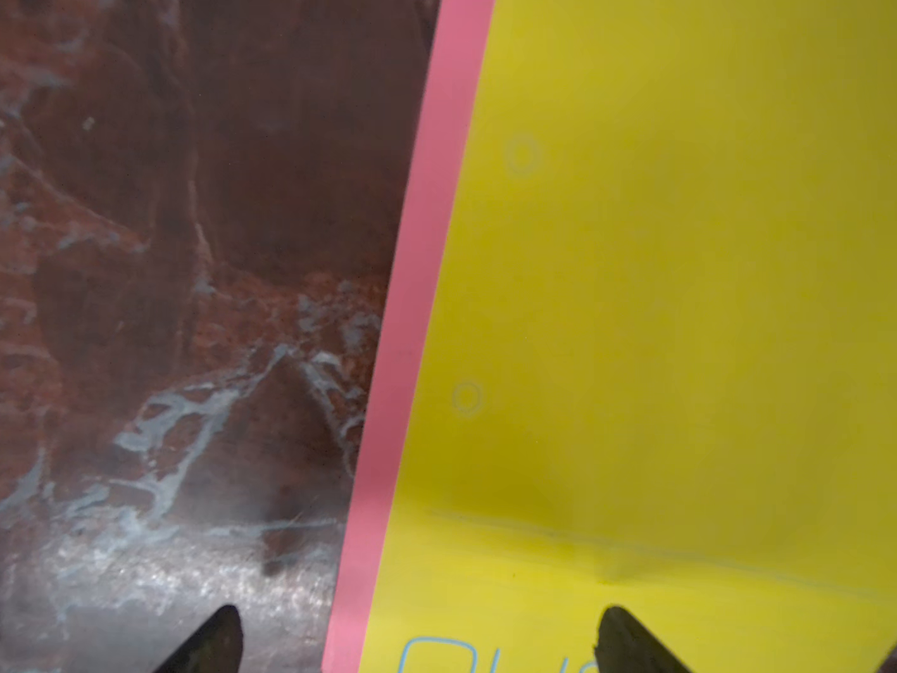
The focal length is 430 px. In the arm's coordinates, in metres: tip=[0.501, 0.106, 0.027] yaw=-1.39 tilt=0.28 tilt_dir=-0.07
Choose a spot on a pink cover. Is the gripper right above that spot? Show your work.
Pink cover: pixel (429, 183)
Going straight down, the gripper lands at: (417, 580)
Error right in the picture ≈ 0.001 m
Error up in the picture ≈ 0.088 m
Picture right, in the arm's axes = (cos(yaw), sin(yaw)) = (cos(-1.39), sin(-1.39)) = (0.180, -0.984)
Picture up, in the arm's axes = (-sin(yaw), cos(yaw)) = (0.984, 0.180)
Move = error right × picture right + error up × picture up = 0.001 × (0.180, -0.984) + 0.088 × (0.984, 0.180) = (0.087, 0.015) m
Goal = tip + move = (0.501, 0.106) + (0.087, 0.015) = (0.588, 0.121) m
Distance to move = √(0.087² + 0.015²) = 0.088 m
Lined up (within 0.02 m)? 0.088 ≥ 0.02, so no
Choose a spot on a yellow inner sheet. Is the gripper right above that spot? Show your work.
Yellow inner sheet: pixel (729, 392)
Going straight down, the gripper lands at: (417, 580)
Error right in the picture ≈ 0.075 m
Error up in the picture ≈ 0.046 m
Picture right, in the arm's axes = (cos(yaw), sin(yaw)) = (cos(-1.39), sin(-1.39)) = (0.180, -0.984)
Picture up, in the arm's axes = (-sin(yaw), cos(yaw)) = (0.984, 0.180)
Move = error right × picture right + error up × picture up = 0.075 × (0.180, -0.984) + 0.046 × (0.984, 0.180) = (0.059, -0.066) m
Goal = tip + move = (0.501, 0.106) + (0.059, -0.066) = (0.560, 0.040) m
Distance to move = √(0.059² + (-0.066)²) = 0.089 m
Lined up (within 0.02 m)? 0.089 ≥ 0.02, so no
